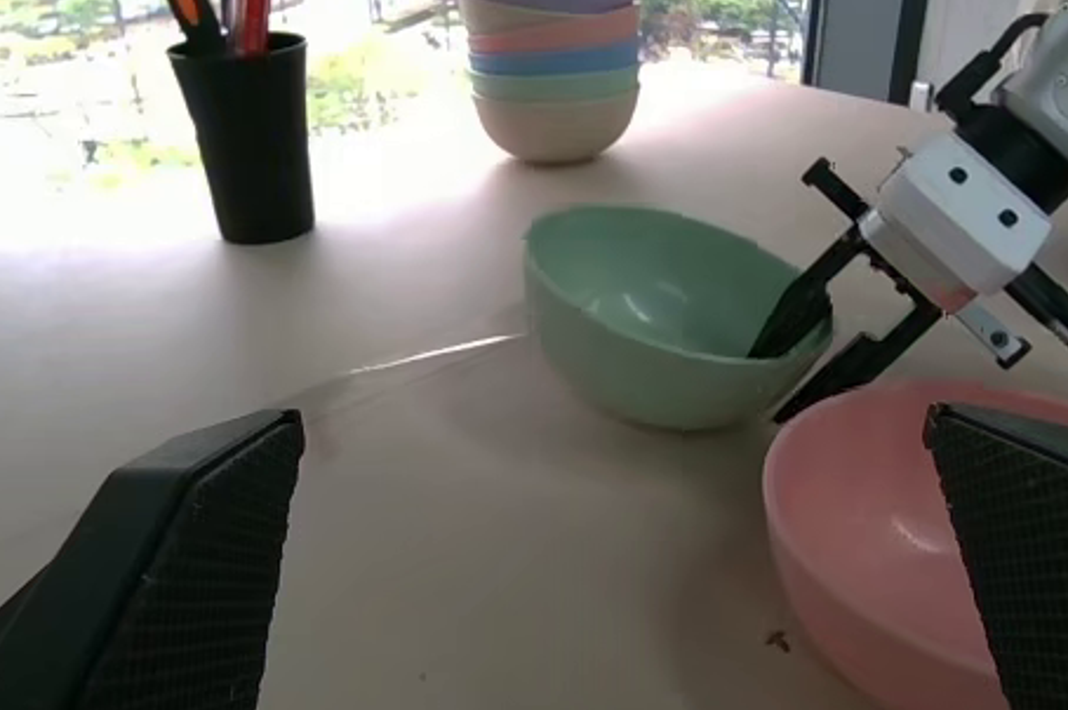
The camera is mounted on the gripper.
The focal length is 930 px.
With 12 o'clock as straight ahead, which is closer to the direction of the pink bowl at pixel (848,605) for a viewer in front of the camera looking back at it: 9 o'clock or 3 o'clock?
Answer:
9 o'clock
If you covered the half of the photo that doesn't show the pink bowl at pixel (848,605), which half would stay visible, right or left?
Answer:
right
